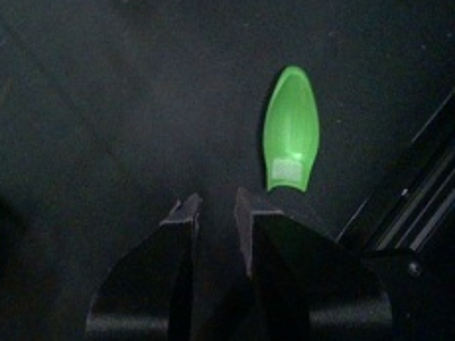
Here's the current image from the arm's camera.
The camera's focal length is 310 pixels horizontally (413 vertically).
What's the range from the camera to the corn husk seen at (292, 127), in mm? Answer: 183 millimeters
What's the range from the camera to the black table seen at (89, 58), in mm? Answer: 179 millimeters
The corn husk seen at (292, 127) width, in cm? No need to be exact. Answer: 3 centimeters
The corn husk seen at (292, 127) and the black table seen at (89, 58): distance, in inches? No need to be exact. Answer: 5 inches
